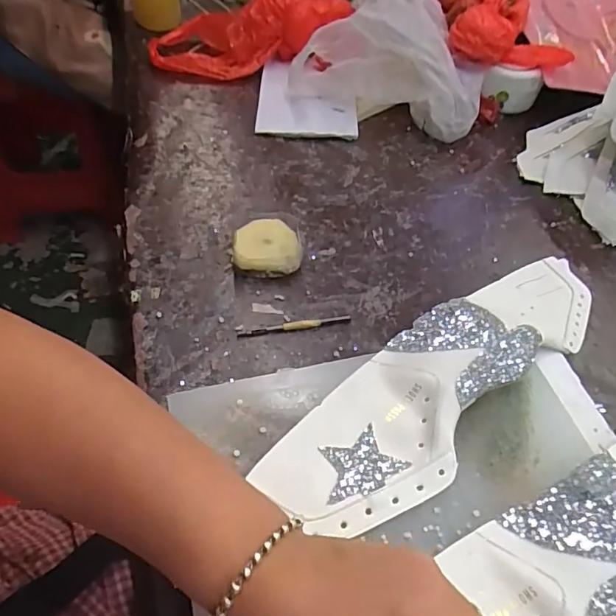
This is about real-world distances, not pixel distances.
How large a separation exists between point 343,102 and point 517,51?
0.774 feet

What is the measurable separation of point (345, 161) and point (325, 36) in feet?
0.51

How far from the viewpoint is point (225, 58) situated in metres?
0.72

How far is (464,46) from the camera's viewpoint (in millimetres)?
651

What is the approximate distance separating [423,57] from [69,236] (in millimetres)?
1213

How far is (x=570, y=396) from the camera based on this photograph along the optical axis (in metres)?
0.39

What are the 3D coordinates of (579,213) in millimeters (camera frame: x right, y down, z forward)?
(307, -107, 576)

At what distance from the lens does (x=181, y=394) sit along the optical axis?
1.153 feet

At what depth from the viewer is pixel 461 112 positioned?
1.985ft

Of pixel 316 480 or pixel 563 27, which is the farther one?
pixel 563 27

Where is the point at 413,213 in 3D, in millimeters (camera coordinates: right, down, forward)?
(116, -104, 559)

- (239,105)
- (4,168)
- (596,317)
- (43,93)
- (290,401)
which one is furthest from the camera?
(4,168)

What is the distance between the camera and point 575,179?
589 millimetres

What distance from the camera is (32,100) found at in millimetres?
1189

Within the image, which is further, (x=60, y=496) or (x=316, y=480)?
(x=316, y=480)

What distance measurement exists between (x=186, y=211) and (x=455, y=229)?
285mm

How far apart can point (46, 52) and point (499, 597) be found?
1.24 metres

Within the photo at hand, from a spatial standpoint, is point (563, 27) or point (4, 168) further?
point (4, 168)

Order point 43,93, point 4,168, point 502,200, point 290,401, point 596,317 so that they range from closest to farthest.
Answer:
1. point 290,401
2. point 596,317
3. point 502,200
4. point 43,93
5. point 4,168

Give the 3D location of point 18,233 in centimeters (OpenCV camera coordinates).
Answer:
(-86.7, -22.1, 152.3)

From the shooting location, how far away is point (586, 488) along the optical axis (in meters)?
0.30

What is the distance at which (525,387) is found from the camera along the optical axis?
0.37 meters

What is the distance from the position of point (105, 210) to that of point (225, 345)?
120.5 centimetres
